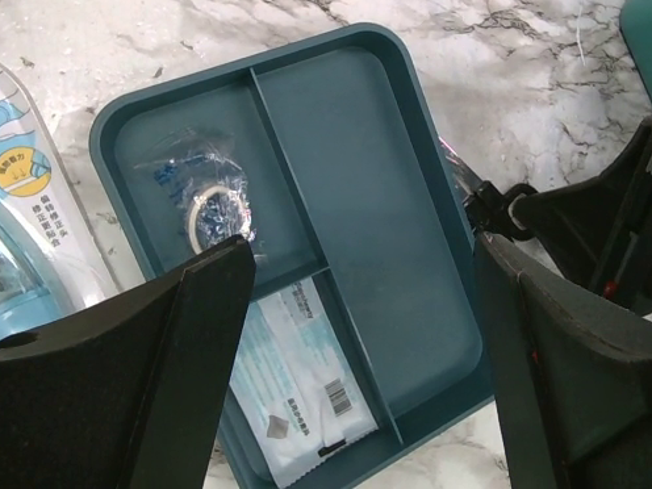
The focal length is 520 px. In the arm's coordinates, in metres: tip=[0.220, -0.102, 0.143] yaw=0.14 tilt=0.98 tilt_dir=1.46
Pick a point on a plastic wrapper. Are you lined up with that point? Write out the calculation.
Plastic wrapper: at (33, 266)
Spot straight below the gripper: (284, 229)
Error right in the picture: about -0.112 m
Error up in the picture: about -0.014 m
Picture right, in the arm's axes = (cos(yaw), sin(yaw)) = (cos(0.14), sin(0.14)) = (0.990, 0.140)
Picture up, in the arm's axes = (-sin(yaw), cos(yaw)) = (-0.140, 0.990)
Move = error right * picture right + error up * picture up = -0.112 * (0.990, 0.140) + (-0.014) * (-0.140, 0.990) = (-0.109, -0.030) m
Target = tip + move = (0.220, -0.102) + (-0.109, -0.030) = (0.111, -0.132) m
Distance to move = sqrt((-0.109)^2 + (-0.030)^2) = 0.113 m
Lined up (within 0.02 m)? 0.113 >= 0.02, so no
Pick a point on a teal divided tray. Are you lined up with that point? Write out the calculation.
Teal divided tray: at (358, 209)
Spot straight below the gripper: (284, 229)
Error right in the picture: about 0.040 m
Error up in the picture: about 0.011 m
Picture right, in the arm's axes = (cos(yaw), sin(yaw)) = (cos(0.14), sin(0.14)) = (0.990, 0.140)
Picture up, in the arm's axes = (-sin(yaw), cos(yaw)) = (-0.140, 0.990)
Move = error right * picture right + error up * picture up = 0.040 * (0.990, 0.140) + 0.011 * (-0.140, 0.990) = (0.038, 0.016) m
Target = tip + move = (0.220, -0.102) + (0.038, 0.016) = (0.258, -0.086) m
Distance to move = sqrt(0.038^2 + 0.016^2) = 0.041 m
Lined up (within 0.02 m)? 0.041 >= 0.02, so no
